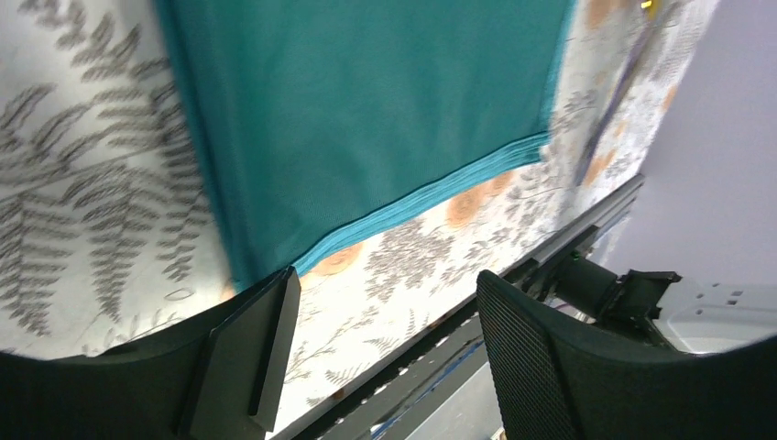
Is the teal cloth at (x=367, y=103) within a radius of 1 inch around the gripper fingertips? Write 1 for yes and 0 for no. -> 0
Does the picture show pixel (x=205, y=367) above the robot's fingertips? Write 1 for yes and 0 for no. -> 0
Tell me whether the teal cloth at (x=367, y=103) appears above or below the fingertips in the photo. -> above
